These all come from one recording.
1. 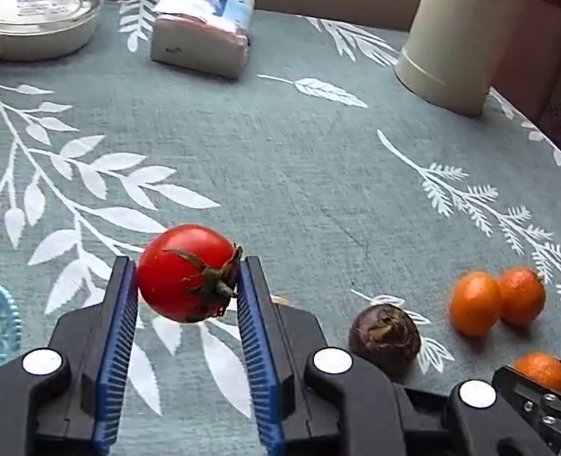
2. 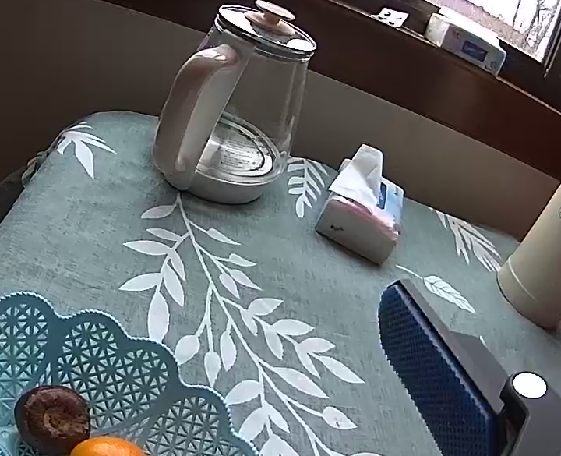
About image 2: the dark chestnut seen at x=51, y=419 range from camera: 21.8 cm
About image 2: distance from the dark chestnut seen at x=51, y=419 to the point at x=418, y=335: 20.1 cm
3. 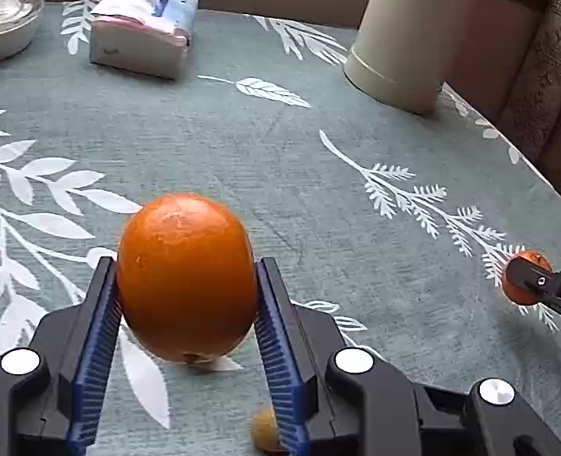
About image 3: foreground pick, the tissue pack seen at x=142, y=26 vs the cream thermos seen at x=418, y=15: the tissue pack
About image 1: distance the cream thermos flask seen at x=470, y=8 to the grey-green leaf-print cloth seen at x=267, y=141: 29.3 cm
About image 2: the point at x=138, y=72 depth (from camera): 69.9 cm
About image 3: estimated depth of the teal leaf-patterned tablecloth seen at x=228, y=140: 38.3 cm
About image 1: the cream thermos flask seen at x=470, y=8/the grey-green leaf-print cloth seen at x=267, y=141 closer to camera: the grey-green leaf-print cloth
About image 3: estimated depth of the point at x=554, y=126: 99.9 cm
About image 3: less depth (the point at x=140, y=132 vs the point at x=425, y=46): the point at x=140, y=132
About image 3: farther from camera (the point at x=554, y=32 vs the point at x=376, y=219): the point at x=554, y=32
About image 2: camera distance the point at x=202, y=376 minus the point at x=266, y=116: -18.3 cm
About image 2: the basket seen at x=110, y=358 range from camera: 26.1 cm
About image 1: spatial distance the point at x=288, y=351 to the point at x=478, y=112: 55.5 cm
